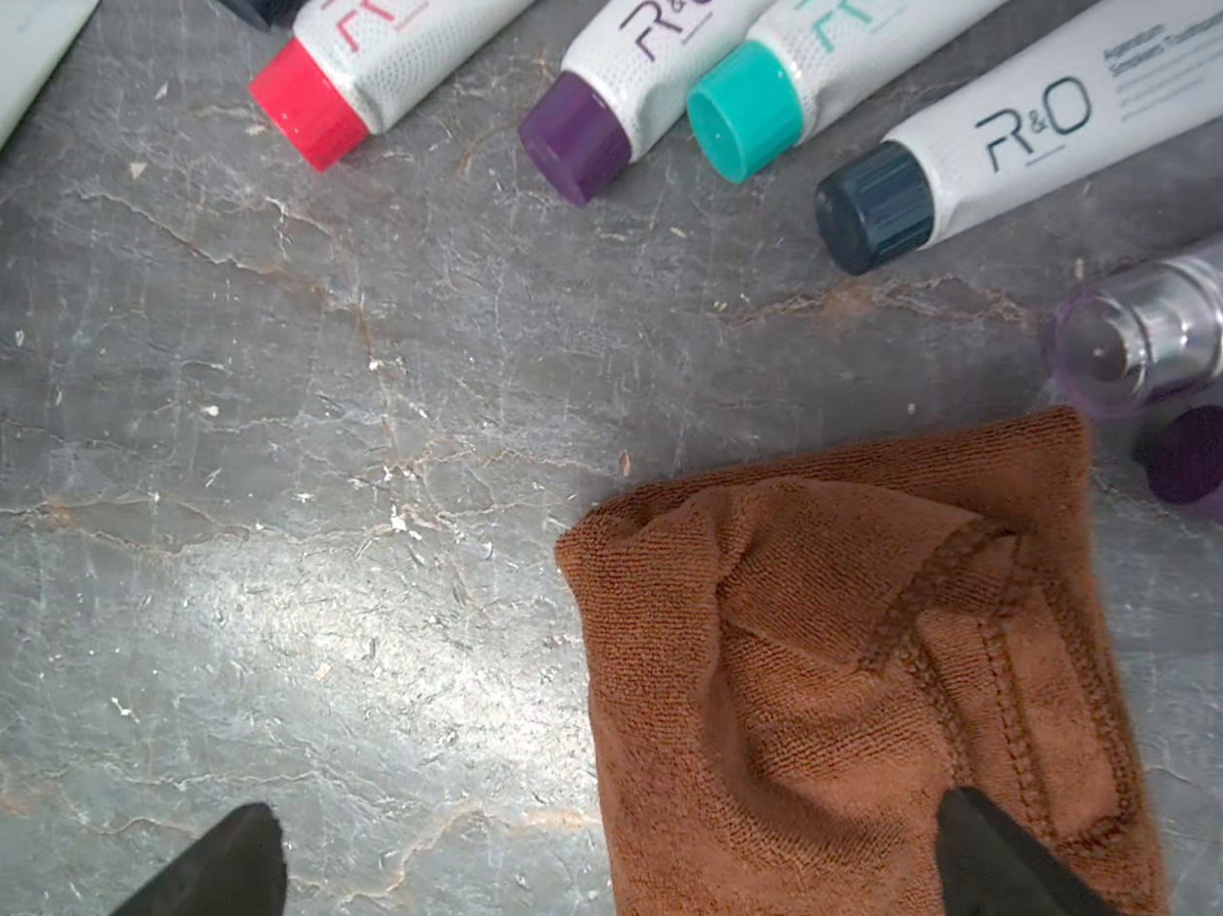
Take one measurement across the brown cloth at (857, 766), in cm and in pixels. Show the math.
True span ≈ 14.6 cm
Endpoints: (600, 811), (1130, 719)
Span in the image = √((1130 - 600)² + (811 - 719)²) = 538 px
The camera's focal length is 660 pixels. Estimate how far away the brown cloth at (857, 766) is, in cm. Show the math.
Distance from the camera = focal length × true span / span in the image = 660 × 14.6 / 538 = 17.9 cm
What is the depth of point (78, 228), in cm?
21.8
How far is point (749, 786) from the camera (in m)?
0.170
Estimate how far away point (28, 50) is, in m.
0.214
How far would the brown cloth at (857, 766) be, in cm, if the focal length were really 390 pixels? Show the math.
Distance from the camera = focal length × true span / span in the image = 390 × 14.6 / 538 = 10.6 cm
